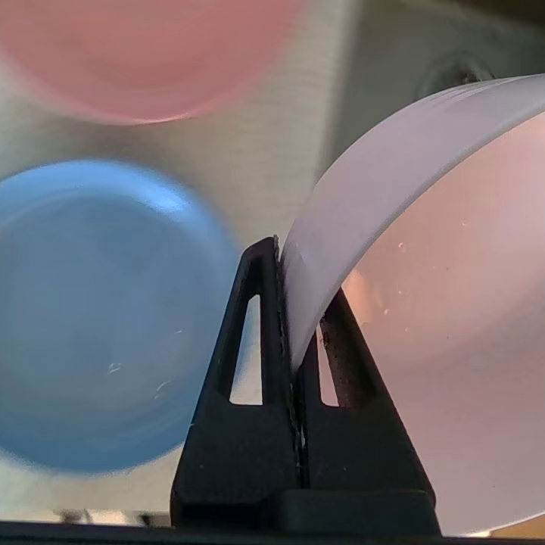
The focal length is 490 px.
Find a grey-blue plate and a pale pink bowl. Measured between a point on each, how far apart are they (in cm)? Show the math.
Grey-blue plate: pixel (75, 288), depth ~ 32.1 cm
Pale pink bowl: pixel (123, 61), depth ~ 29.5 cm
Difference in the image plane ~ 14.2 cm
Depth difference = 32.1 - 29.5 = 2.6 cm
Total distance = sqrt(difference in the image plane**2 + depth difference**2) = sqrt(14.2**2 + 2.6**2) = 14.4 cm
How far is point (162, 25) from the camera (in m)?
0.297
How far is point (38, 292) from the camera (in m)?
0.314
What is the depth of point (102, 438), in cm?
31.9
